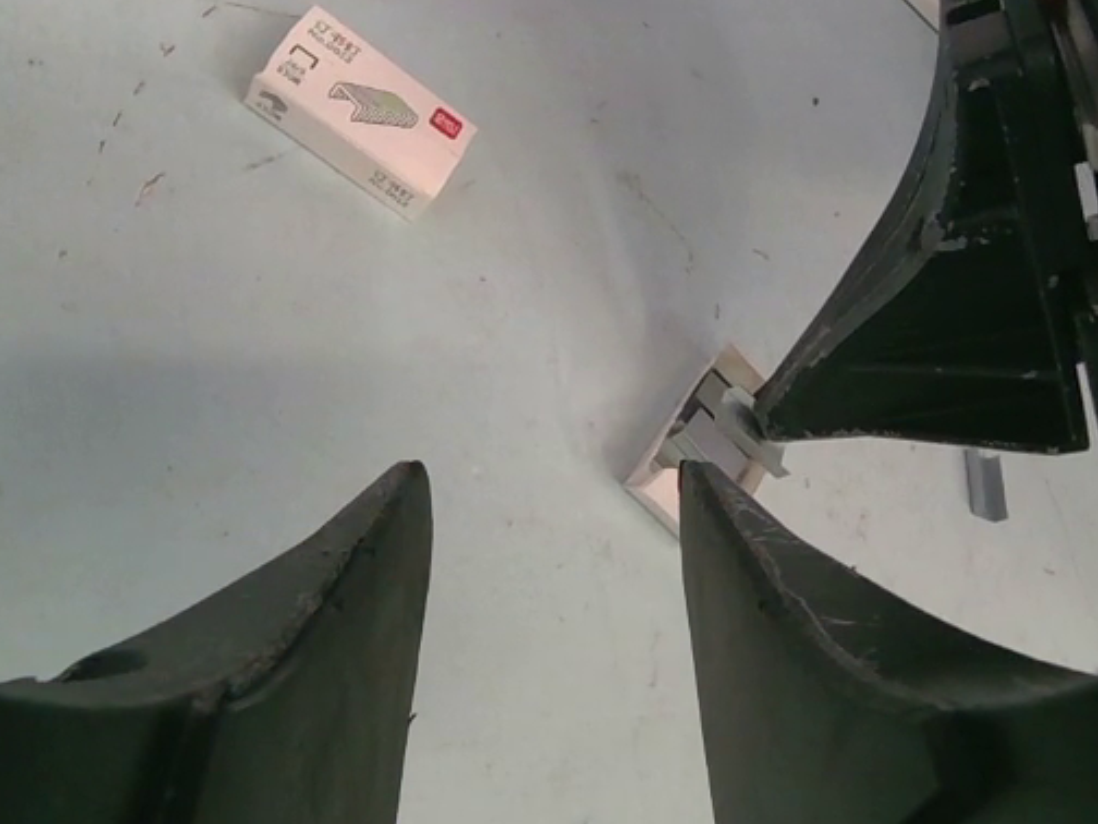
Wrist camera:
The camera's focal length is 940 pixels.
The physical length of the box near 330,88 comes to roughly 2 inches.
The camera sees the box near 330,88 at a depth of 10 inches.
